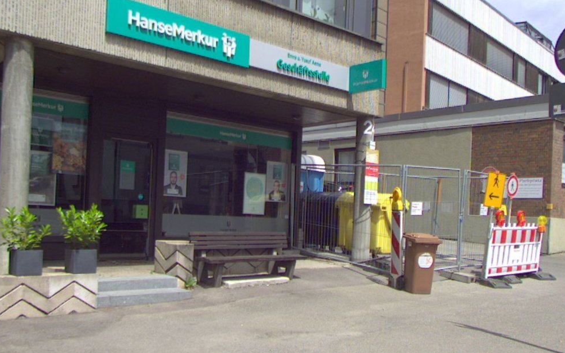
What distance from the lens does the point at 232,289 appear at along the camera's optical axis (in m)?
8.05

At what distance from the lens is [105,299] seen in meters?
6.72

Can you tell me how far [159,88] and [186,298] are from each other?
387cm

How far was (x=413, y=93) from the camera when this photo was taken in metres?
24.8

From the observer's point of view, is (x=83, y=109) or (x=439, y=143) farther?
(x=439, y=143)

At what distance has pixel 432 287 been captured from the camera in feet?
30.4

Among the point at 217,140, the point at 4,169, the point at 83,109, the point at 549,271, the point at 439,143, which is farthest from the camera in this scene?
the point at 439,143

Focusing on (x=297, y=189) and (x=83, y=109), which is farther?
(x=297, y=189)

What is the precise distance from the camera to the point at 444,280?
34.3ft

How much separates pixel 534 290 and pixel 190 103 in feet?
22.7

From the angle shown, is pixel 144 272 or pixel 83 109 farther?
pixel 83 109

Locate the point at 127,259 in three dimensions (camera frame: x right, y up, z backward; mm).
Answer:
(-2776, -1414, -9913)

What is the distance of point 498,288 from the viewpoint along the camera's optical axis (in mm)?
10089

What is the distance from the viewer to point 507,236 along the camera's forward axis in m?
11.3

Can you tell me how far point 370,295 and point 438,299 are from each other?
1.00m

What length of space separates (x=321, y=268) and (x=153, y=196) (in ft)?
10.9

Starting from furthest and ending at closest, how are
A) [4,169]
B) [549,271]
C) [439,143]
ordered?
[439,143] > [549,271] > [4,169]

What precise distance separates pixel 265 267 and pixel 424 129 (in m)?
12.8

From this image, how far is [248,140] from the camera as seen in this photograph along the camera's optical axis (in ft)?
40.2

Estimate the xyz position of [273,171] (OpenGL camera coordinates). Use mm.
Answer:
(-230, 88, -12804)

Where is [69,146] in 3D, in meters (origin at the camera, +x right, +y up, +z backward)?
(-3.63, 0.51, -9.47)

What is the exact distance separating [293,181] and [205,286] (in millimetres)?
4959

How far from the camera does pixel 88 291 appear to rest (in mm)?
6343
